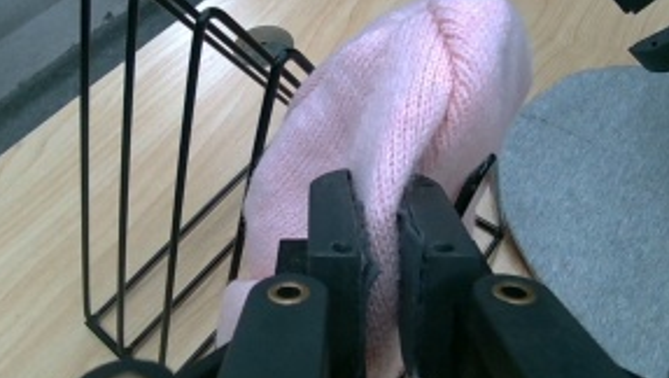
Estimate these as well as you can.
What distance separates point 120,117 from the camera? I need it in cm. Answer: 36.9 centimetres
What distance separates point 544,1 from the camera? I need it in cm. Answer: 42.7 centimetres
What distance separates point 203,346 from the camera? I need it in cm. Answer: 27.3 centimetres
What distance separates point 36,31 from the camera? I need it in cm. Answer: 132.8 centimetres
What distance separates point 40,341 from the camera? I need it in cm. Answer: 27.9 centimetres
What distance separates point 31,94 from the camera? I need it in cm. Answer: 120.4 centimetres
